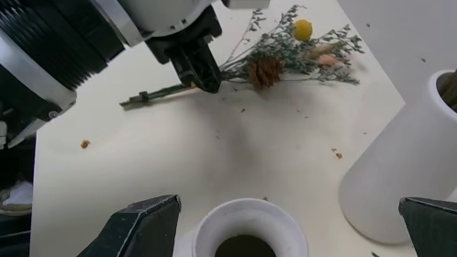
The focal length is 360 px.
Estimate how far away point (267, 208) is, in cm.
15.6
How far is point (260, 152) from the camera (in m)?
0.348
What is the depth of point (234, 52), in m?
0.429
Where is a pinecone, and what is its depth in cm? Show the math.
Location: (263, 70)
Endpoints: (249, 77), (282, 66)
Apparent span = sqrt((282 - 249)**2 + (77 - 66)**2) = 35 px
Actual span ~ 3.8 cm
Depth = focal length * actual span / apparent span = 360 * 3.8 / 35 = 39.1 cm
